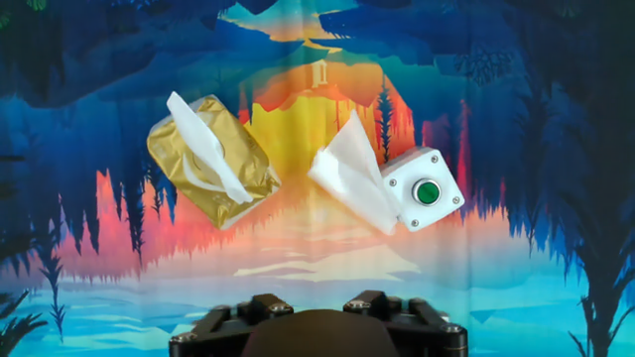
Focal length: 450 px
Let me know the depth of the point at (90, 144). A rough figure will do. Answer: around 53 centimetres
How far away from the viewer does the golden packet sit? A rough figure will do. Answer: around 44 centimetres
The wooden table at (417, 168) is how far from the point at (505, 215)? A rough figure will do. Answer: wooden table not visible
